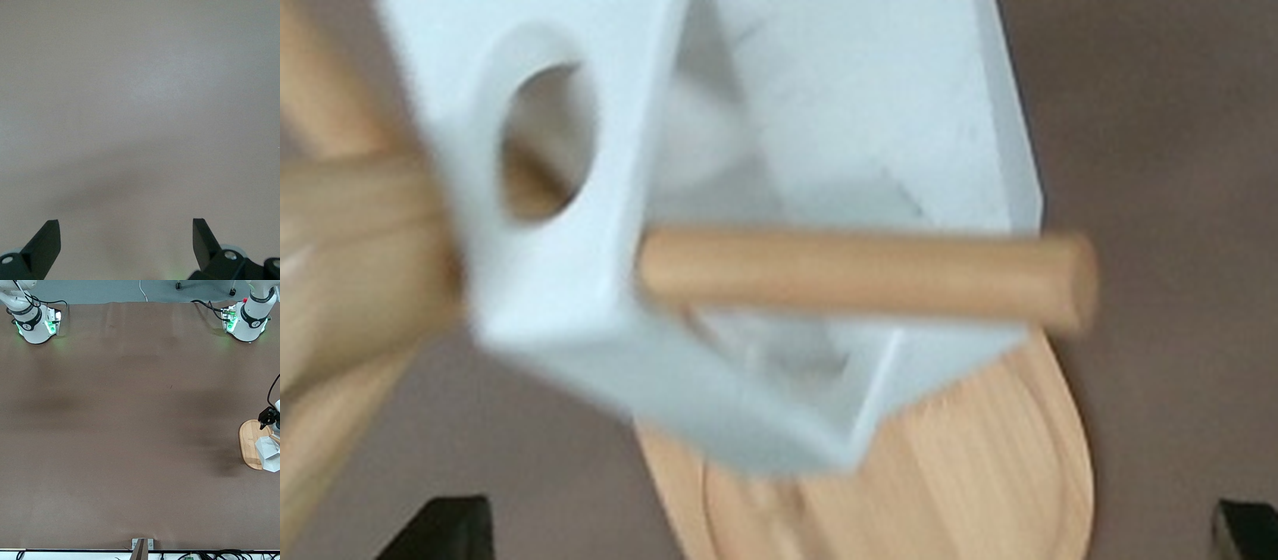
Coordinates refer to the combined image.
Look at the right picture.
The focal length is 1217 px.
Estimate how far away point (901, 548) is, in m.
0.394
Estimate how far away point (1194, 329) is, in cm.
39.9
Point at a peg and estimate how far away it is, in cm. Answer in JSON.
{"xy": [860, 270], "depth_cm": 12.7}
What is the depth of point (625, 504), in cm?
40.7
